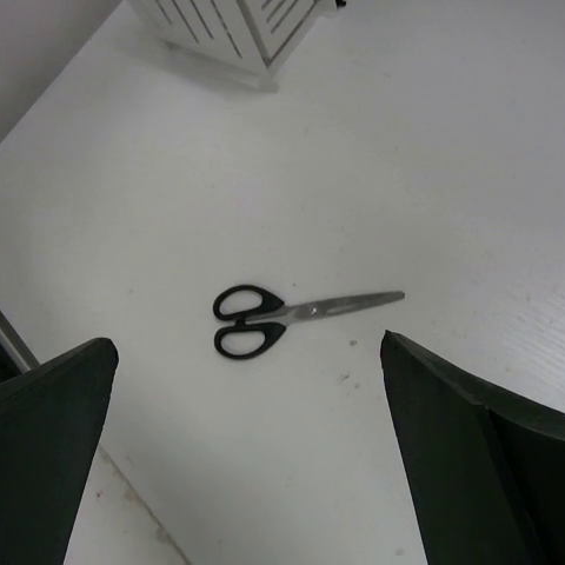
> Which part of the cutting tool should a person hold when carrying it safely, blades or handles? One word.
Blades
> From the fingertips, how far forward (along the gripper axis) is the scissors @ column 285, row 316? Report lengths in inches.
5.7
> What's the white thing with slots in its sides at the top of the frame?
It looks like a slotted white basket or bin, only partly in view.
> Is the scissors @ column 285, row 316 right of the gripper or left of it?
right
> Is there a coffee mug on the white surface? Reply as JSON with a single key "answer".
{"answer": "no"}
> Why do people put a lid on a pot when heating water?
A lid traps heat and steam, so the water boils sooner.
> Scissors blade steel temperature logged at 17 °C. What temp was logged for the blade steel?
17 °C
